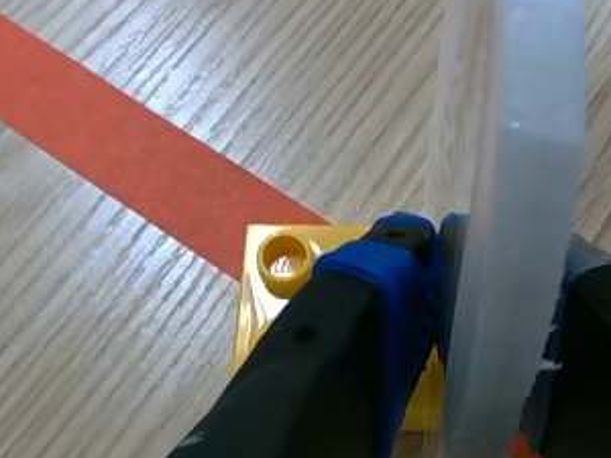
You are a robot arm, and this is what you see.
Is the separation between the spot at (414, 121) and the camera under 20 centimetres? yes
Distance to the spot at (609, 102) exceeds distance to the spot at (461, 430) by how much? approximately 6.1 centimetres
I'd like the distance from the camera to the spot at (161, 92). approximately 17.5 centimetres
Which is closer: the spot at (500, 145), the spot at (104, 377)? the spot at (500, 145)
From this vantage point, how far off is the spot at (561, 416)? approximately 12.3 centimetres
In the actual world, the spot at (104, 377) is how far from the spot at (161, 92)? approximately 6.1 centimetres
